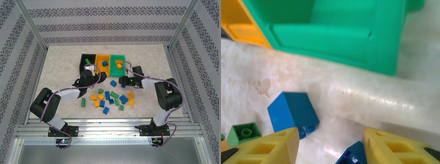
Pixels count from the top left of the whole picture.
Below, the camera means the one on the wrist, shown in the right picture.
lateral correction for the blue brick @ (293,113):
left
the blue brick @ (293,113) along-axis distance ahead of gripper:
2.9cm
